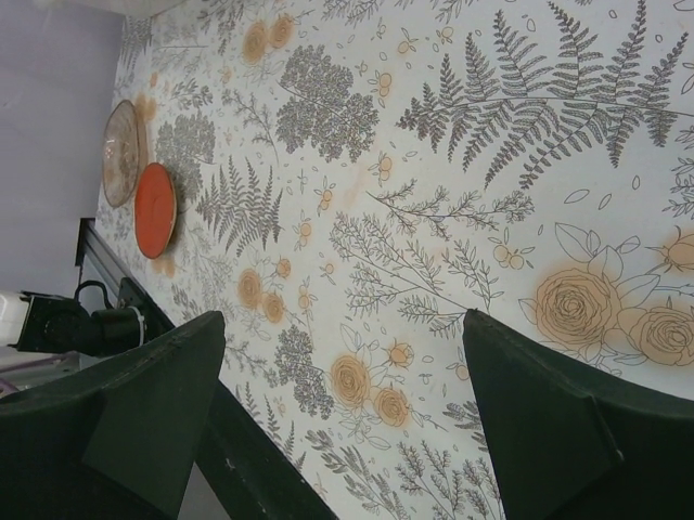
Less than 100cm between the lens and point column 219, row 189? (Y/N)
Y
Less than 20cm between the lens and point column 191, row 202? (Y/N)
N
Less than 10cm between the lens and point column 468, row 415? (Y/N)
N
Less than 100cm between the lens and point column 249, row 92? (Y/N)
Y
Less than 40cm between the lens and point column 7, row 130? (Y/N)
N
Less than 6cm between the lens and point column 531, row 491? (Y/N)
N
